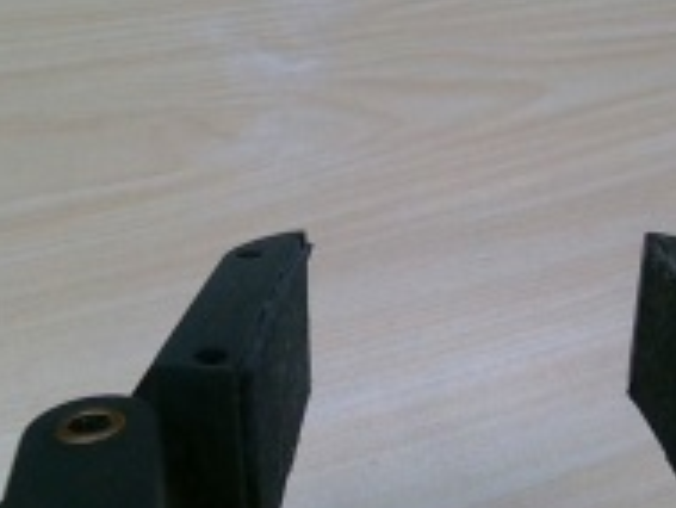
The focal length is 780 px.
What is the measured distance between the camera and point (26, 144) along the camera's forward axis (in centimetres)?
24.6

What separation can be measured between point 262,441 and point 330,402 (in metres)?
0.106

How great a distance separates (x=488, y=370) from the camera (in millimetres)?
194

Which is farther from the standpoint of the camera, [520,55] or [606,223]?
[520,55]

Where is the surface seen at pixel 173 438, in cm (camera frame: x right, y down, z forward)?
(-1.6, 1.9, 7.9)

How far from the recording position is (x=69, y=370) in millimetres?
194

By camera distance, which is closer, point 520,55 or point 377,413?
point 377,413

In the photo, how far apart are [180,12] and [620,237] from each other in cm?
17.6

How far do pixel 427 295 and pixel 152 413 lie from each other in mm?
139

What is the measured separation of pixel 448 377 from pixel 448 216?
0.056 m

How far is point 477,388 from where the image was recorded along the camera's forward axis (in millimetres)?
190

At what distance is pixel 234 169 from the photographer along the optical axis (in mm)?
240

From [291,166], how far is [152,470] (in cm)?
17.9

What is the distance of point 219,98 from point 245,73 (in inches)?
0.60

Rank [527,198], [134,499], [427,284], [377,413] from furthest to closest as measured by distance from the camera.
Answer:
[527,198] → [427,284] → [377,413] → [134,499]

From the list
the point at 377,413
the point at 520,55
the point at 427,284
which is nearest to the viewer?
the point at 377,413

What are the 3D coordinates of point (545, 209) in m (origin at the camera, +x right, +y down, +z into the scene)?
(0.063, -0.014, 0.231)

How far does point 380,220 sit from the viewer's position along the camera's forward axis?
8.95 inches

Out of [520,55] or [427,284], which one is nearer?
[427,284]

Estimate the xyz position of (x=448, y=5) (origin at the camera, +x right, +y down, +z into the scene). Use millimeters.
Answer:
(43, -96, 302)

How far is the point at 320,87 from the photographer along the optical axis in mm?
267

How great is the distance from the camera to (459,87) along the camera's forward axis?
269 mm

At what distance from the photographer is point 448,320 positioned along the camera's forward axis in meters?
0.204
